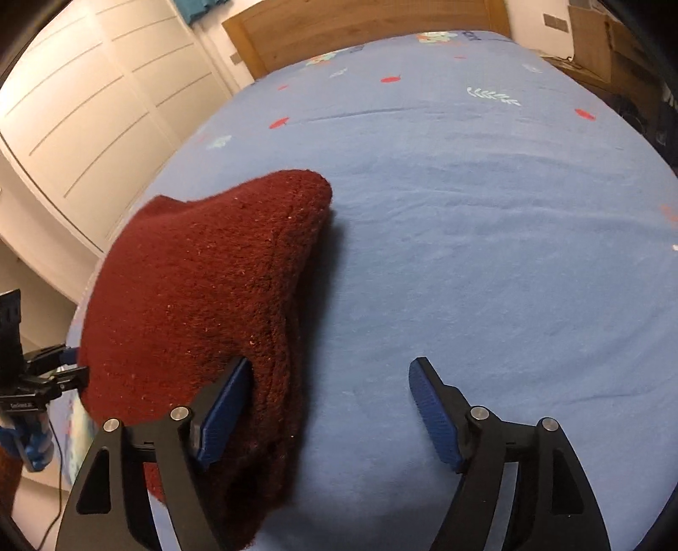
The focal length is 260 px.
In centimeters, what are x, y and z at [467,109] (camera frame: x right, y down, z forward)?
(16.6, -22.4, 23.8)

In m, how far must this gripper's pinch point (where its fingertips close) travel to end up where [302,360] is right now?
0.022

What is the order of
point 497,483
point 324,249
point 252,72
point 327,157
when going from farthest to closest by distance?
point 252,72
point 327,157
point 324,249
point 497,483

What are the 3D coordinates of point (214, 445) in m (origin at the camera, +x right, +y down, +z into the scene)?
(-0.039, 0.051, 0.067)

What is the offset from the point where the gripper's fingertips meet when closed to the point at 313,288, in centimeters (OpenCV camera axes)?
(-1.5, -3.7, 3.5)

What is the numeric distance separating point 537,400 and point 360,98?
44.9 cm

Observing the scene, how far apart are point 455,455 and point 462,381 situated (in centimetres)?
5.3

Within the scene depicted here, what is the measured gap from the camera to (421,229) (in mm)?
162

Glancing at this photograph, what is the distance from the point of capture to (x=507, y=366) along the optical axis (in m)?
0.102

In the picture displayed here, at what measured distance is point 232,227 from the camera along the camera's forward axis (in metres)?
0.136

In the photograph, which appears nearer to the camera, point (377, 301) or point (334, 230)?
point (377, 301)

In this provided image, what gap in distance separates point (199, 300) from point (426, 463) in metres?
0.134

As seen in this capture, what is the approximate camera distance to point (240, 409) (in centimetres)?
9.4

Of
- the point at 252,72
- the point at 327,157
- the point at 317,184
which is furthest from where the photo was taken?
the point at 252,72

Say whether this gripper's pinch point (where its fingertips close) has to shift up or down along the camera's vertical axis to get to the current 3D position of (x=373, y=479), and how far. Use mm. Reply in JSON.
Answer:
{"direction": "down", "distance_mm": 51}

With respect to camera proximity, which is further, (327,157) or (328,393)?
(327,157)

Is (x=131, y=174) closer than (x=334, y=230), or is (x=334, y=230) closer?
(x=334, y=230)

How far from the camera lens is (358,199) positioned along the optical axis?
19.7 centimetres

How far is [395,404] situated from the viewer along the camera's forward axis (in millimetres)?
113

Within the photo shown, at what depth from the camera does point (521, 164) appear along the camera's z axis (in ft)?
0.540

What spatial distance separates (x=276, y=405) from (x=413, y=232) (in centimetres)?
13.0

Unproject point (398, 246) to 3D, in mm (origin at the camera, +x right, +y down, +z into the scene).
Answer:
(40, -27, 160)

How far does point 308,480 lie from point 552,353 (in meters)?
0.138

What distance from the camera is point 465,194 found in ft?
0.543

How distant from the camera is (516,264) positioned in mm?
126

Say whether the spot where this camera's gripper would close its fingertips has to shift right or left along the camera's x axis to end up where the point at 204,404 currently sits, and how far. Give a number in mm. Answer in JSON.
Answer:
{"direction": "left", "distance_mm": 46}

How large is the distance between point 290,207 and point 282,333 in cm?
6.8
